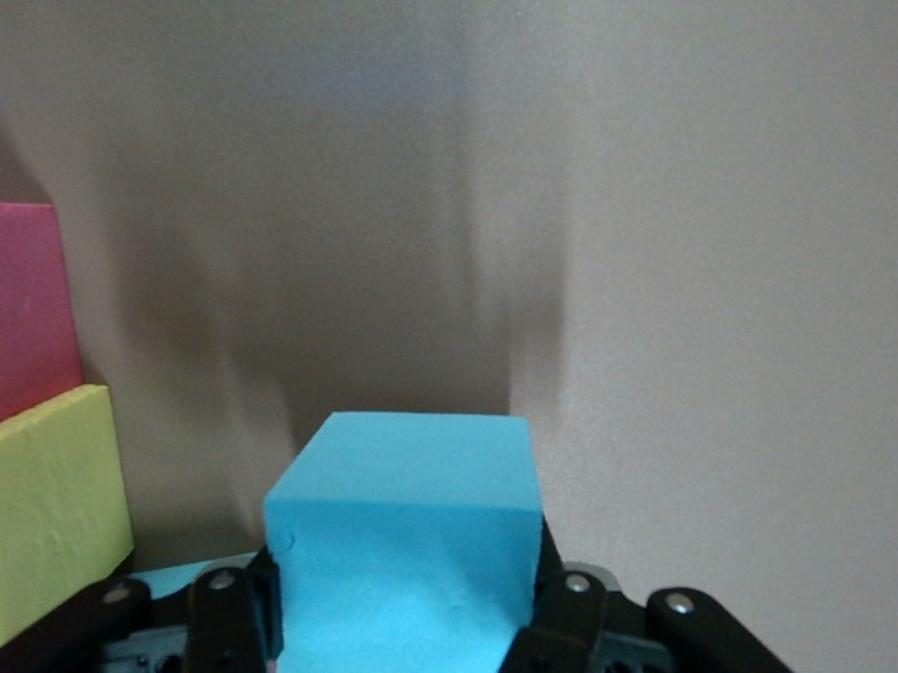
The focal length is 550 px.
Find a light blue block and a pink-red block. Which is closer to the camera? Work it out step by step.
Light blue block: at (409, 548), depth ~ 11.6 cm
Pink-red block: at (35, 310), depth ~ 16.5 cm
Depths: 11.6 < 16.5
Closer: light blue block
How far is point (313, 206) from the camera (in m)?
0.171
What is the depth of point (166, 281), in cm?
17.6
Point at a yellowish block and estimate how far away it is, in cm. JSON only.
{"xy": [49, 506], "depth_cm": 15.7}
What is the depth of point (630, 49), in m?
0.161
